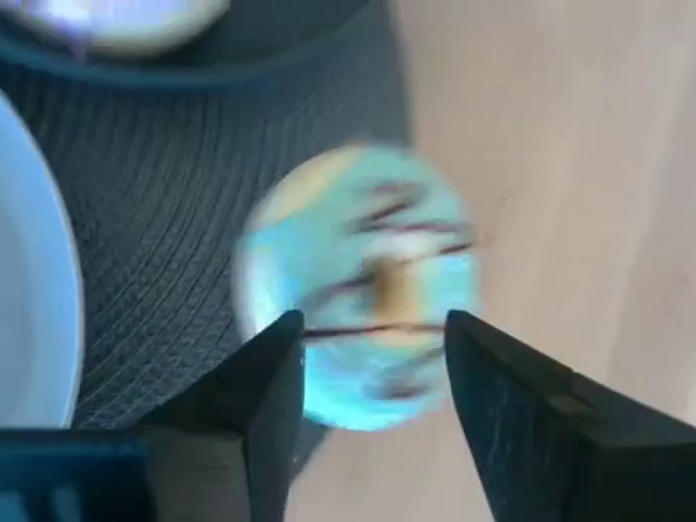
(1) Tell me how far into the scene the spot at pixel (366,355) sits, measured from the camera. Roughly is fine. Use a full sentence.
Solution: The spot at pixel (366,355) sits 5 in from the camera.
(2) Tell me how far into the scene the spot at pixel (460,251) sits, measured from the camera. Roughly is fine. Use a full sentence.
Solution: The spot at pixel (460,251) sits 6 in from the camera.
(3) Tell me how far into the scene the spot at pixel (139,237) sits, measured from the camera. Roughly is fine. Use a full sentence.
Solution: The spot at pixel (139,237) sits 6 in from the camera.
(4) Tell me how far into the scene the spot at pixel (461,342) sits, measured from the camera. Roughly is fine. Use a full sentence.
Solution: The spot at pixel (461,342) sits 4 in from the camera.
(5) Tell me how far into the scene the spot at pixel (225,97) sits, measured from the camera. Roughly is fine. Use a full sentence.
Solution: The spot at pixel (225,97) sits 6 in from the camera.
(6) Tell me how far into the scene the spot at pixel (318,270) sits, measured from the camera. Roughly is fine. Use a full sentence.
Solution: The spot at pixel (318,270) sits 5 in from the camera.
